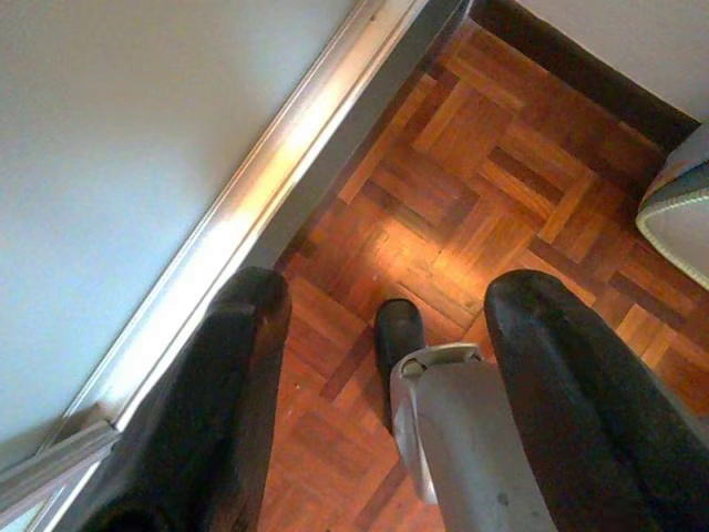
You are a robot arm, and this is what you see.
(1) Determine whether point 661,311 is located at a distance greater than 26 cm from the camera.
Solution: yep
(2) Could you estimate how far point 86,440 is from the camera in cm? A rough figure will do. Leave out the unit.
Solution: 48
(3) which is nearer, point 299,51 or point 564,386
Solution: point 564,386
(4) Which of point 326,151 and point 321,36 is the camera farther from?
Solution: point 326,151
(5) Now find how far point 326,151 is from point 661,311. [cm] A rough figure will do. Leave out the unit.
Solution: 53
